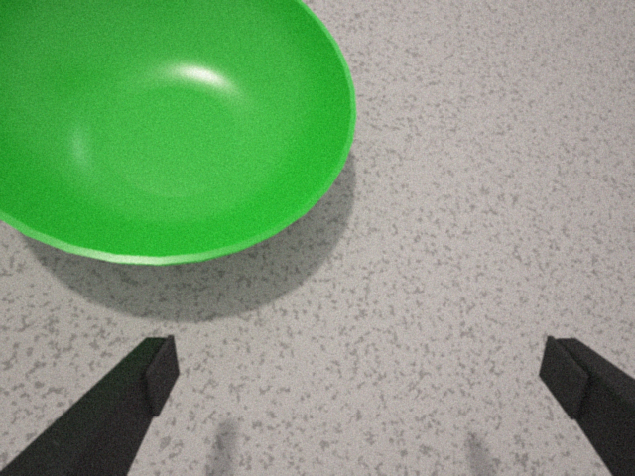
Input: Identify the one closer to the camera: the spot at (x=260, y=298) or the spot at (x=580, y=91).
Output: the spot at (x=260, y=298)
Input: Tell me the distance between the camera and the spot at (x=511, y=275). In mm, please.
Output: 266 mm
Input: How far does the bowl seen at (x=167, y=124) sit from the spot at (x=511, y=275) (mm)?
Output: 238 mm
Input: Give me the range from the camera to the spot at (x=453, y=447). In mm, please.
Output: 217 mm
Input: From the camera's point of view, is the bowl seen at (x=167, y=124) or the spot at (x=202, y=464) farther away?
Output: the bowl seen at (x=167, y=124)
